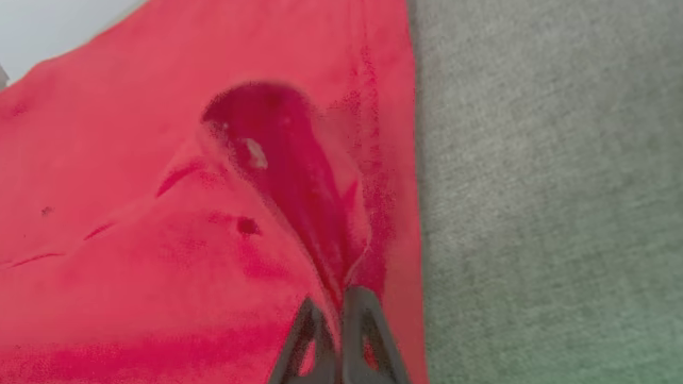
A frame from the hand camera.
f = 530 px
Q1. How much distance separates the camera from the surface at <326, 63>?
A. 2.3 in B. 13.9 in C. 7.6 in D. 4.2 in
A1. C

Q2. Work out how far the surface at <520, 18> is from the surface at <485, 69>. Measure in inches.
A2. 0.8 in.

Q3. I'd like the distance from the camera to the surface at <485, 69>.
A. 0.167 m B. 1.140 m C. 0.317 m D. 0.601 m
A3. A

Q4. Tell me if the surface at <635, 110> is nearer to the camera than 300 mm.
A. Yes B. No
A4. A

